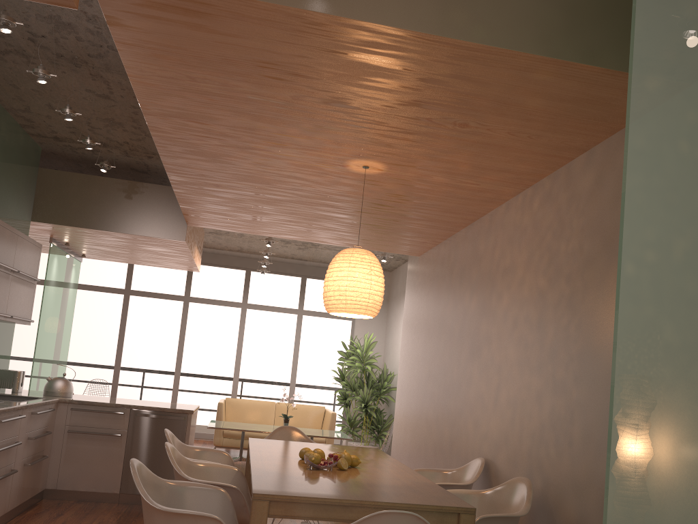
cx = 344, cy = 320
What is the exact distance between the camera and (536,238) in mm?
4015

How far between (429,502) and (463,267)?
2964 mm

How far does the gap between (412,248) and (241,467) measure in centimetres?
384

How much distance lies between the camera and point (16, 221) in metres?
5.83

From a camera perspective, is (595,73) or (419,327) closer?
(595,73)

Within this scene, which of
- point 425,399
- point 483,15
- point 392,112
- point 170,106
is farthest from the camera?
point 425,399

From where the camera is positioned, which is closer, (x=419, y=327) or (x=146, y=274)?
(x=419, y=327)

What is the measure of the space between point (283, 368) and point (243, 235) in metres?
2.66

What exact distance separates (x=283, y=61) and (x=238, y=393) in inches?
333

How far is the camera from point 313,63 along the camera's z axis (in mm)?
2827

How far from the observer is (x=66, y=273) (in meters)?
7.70

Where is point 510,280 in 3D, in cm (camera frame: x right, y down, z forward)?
(120, -29, 434)

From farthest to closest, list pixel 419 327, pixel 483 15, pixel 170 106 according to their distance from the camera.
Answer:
pixel 419 327 → pixel 170 106 → pixel 483 15

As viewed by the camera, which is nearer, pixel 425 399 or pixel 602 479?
pixel 602 479

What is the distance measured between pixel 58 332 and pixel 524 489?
20.7ft

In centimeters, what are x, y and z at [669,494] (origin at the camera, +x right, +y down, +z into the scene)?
(74, 39, 137)

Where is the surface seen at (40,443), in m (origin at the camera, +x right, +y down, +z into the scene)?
(-2.58, 1.05, 5.11)

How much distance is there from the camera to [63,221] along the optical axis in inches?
246

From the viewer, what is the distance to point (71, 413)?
215 inches

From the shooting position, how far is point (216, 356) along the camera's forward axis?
10724 millimetres

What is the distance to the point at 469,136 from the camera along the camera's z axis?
346 centimetres

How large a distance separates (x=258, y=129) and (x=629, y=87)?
2.62m

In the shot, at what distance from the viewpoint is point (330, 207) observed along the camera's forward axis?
5.23 m
